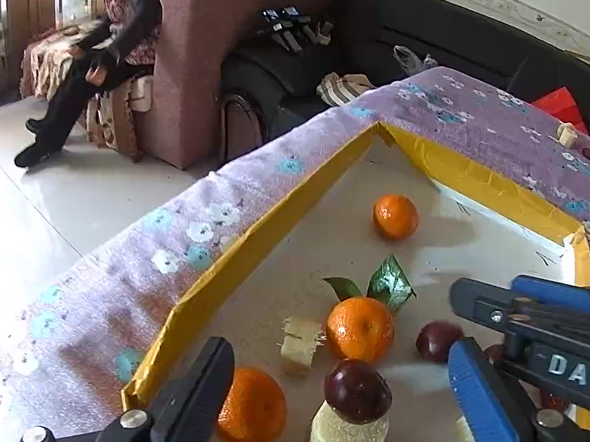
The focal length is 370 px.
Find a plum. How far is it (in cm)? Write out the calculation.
Pixel: (433, 343)
Opposite edges: (426, 359), (448, 322)
Apparent size = √((448 - 426)² + (359 - 322)²) = 43 px
Physical size ≈ 2.5 cm
Distance = focal length · physical size / apparent size = 370 · 2.5 / 43 = 21.5 cm
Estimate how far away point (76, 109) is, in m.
1.277
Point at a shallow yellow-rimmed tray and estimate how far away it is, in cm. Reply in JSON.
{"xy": [484, 228], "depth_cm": 32.2}
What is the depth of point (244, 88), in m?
1.242
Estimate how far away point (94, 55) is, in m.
1.134
